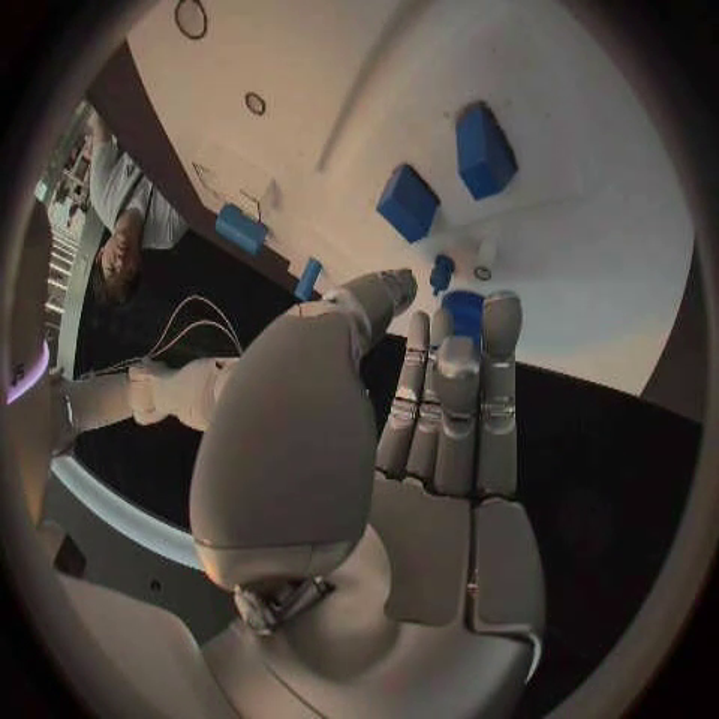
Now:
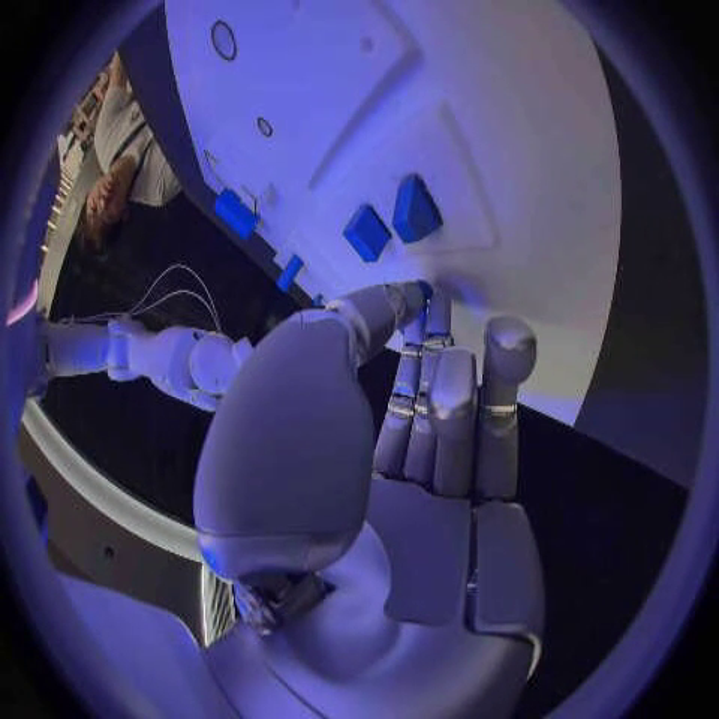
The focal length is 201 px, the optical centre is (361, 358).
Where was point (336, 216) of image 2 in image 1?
[359, 195]
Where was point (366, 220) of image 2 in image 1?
[406, 185]
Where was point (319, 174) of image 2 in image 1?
[333, 142]
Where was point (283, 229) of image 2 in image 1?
[295, 233]
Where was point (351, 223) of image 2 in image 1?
[385, 195]
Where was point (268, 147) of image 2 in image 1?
[263, 129]
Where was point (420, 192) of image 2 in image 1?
[491, 125]
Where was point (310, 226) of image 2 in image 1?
[327, 219]
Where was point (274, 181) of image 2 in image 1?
[277, 175]
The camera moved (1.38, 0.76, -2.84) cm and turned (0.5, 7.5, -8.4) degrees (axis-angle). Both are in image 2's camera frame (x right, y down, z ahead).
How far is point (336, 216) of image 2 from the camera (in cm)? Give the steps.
In image 1: (359, 195)
Lens distortion: too large to triangulate
Depth ≈ 12.5 cm
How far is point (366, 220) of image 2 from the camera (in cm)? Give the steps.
In image 1: (406, 185)
Lens distortion: too large to triangulate
Depth ≈ 9.6 cm
